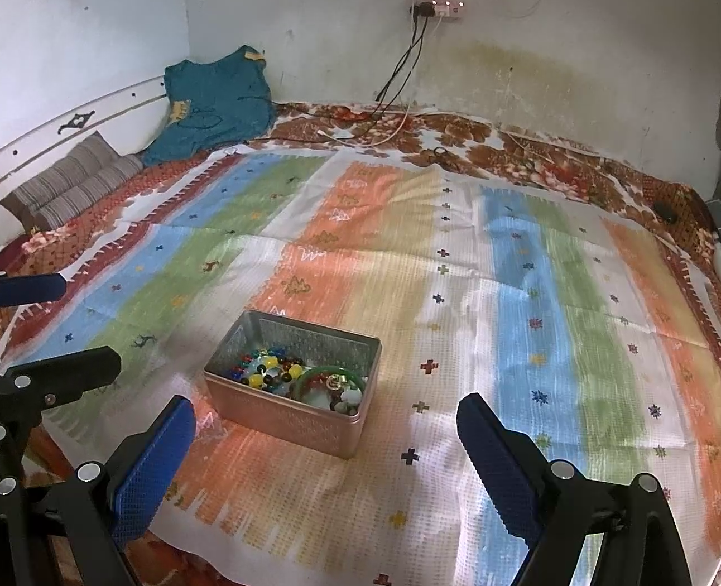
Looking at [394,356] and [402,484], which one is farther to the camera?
[394,356]

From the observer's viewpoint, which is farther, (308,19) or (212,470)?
(308,19)

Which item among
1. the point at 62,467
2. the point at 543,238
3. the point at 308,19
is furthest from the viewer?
the point at 308,19

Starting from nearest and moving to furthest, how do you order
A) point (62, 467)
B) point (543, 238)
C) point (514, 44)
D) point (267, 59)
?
point (62, 467) < point (543, 238) < point (514, 44) < point (267, 59)

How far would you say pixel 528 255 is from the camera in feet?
1.758

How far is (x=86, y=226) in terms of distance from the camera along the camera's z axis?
0.571m

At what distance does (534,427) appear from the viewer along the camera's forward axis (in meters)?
0.307

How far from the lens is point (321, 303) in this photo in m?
0.438

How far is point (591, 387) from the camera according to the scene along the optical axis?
0.346 m

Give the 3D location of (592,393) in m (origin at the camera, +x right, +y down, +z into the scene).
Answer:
(0.290, 0.118, 0.340)

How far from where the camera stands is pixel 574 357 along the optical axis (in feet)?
1.252

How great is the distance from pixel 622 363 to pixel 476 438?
435 mm

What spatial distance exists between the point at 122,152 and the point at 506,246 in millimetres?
1149

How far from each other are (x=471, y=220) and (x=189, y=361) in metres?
0.531

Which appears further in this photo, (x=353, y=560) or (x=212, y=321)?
(x=212, y=321)

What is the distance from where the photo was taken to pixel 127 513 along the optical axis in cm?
5.5

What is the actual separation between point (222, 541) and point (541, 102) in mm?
1263

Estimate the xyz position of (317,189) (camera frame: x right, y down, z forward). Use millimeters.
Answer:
(-84, -212, 676)

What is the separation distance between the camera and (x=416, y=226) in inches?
22.95

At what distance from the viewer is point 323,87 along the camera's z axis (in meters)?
1.071

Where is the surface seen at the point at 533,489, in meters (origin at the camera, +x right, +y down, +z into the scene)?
(0.043, 0.046, 0.065)

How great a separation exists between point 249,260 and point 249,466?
0.311 metres

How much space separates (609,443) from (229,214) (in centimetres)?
68.8
